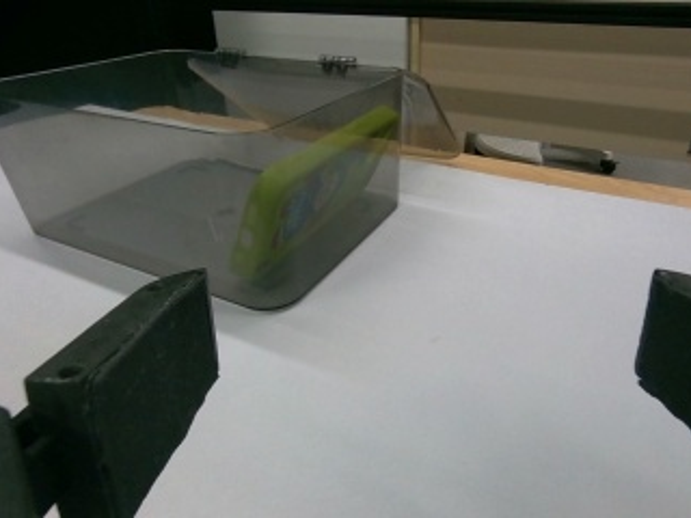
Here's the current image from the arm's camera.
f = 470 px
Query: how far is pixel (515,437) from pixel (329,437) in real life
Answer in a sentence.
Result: The straight-line distance between pixel (329,437) and pixel (515,437) is 72 mm.
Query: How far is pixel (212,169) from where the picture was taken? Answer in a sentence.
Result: Pixel (212,169) is at a depth of 217 mm.
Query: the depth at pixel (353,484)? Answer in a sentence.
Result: From the viewpoint of this photo, pixel (353,484) is 166 mm away.
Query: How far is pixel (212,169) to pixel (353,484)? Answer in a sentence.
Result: A straight line from pixel (212,169) to pixel (353,484) would be 145 mm long.
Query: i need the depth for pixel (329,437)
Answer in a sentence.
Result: Pixel (329,437) appears at a camera distance of 184 mm.
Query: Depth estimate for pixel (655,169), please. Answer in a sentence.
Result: The picture puts pixel (655,169) at a depth of 1800 mm.
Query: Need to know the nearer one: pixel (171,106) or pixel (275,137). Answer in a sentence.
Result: Of pixel (275,137) and pixel (171,106), the one nearer the lens is pixel (275,137).
